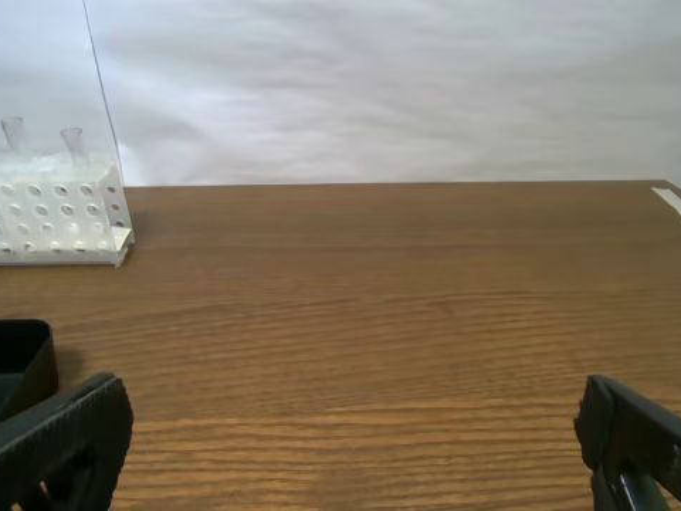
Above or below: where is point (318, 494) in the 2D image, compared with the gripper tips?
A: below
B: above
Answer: A: below
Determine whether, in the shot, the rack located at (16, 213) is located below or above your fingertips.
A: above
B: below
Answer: A: above
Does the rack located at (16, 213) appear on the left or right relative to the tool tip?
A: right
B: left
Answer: B: left
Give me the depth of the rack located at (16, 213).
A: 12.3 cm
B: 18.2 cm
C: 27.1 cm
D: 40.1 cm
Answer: D: 40.1 cm
